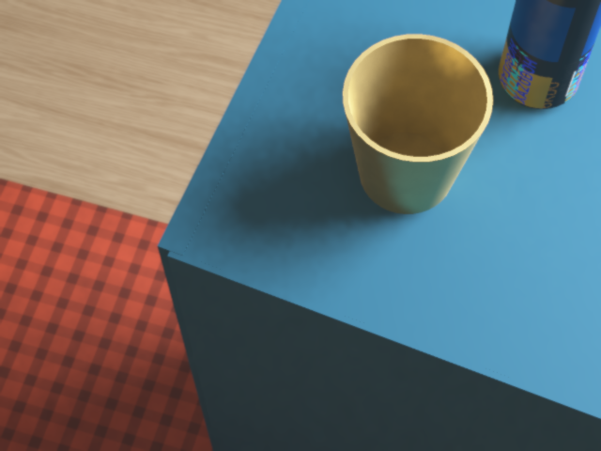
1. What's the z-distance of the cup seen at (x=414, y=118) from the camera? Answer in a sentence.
In camera coordinates, the cup seen at (x=414, y=118) has a depth of 75.8 cm.
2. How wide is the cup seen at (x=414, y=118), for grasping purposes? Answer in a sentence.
The width across the cup seen at (x=414, y=118) works out to 8.1 cm.
